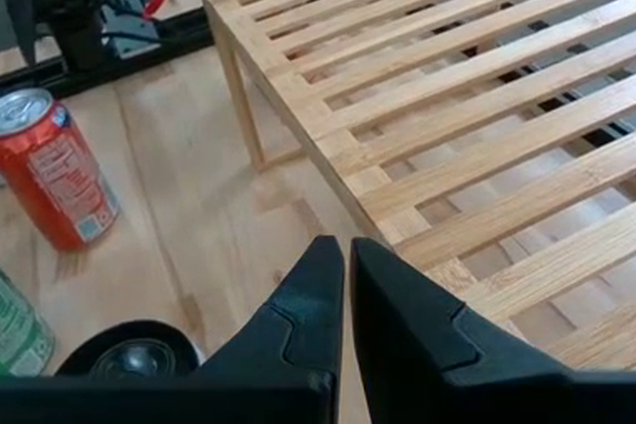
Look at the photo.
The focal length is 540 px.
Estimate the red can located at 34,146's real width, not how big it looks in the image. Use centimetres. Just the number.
6.2

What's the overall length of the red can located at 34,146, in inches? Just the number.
5.1

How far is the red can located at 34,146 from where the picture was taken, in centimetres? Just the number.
38.2

